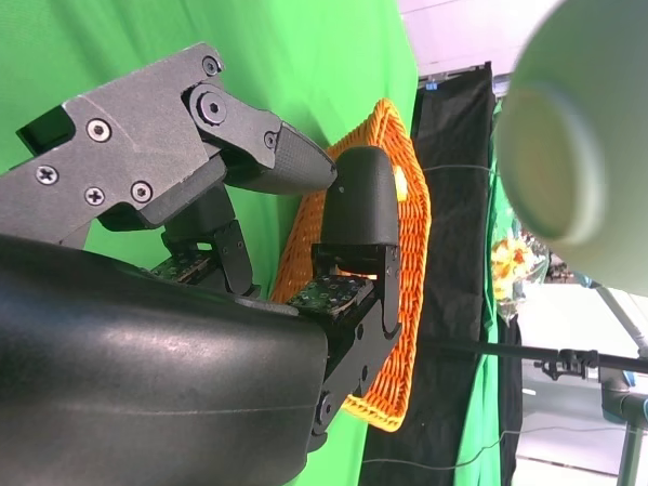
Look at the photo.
> I wonder if the point at column 520, row 260 is further away from the camera than the point at column 314, row 237.
yes
> How much distance lies between the point at column 450, row 49 and the point at column 273, row 276, point to point? Measure in cm. Digits only.
262
> From this vantage point, how far off is the point at column 127, row 218? Measure in cm. Digits only.
10
> Ranking the point at column 273, row 276 and the point at column 213, row 217 by distance from the camera, which comes out farther?
point at column 273, row 276
> Check if the point at column 188, row 84 is closer to camera than the point at column 450, row 49.
yes
> How long would a straight line from the point at column 188, row 84 to the point at column 127, row 218 be? Measure in cm. Digits only.
4
